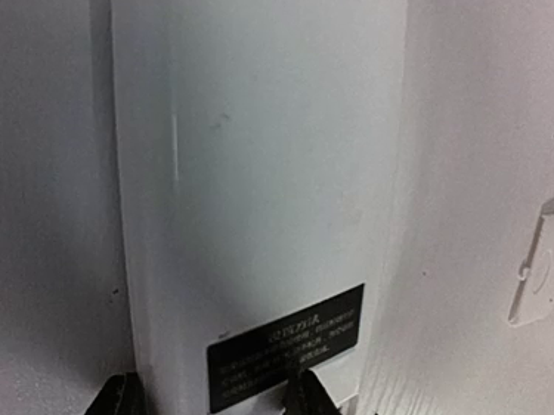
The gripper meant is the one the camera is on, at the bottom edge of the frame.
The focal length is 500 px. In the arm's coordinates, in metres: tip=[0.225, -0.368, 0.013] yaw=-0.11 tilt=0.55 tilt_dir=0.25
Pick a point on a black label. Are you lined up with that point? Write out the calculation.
Black label: pixel (256, 361)
Going straight down, the gripper lands at: (210, 398)
Gap right in the image ≈ 0.007 m
Gap up in the image ≈ 0.013 m
Image right, in the arm's axes = (cos(yaw), sin(yaw)) = (cos(-0.11), sin(-0.11)) = (0.994, -0.110)
Image up, in the arm's axes = (-sin(yaw), cos(yaw)) = (0.110, 0.994)
Move = gap right * image right + gap up * image up = 0.007 * (0.994, -0.110) + 0.013 * (0.110, 0.994) = (0.008, 0.012) m
Goal = tip + move = (0.225, -0.368) + (0.008, 0.012) = (0.233, -0.356) m
Distance to move = sqrt(0.008^2 + 0.012^2) = 0.014 m
Lined up (within 0.02 m)? 0.014 < 0.02, so yes
